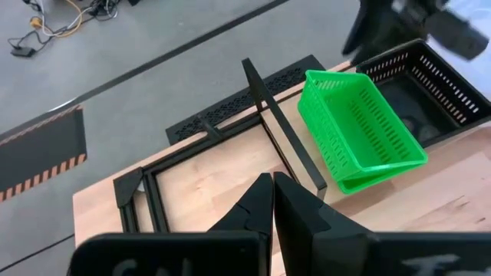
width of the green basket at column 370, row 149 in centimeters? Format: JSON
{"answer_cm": 11.5}
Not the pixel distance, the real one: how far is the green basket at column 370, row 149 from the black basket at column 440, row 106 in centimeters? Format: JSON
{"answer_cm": 15.0}
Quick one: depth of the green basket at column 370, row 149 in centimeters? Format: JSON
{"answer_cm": 36.0}
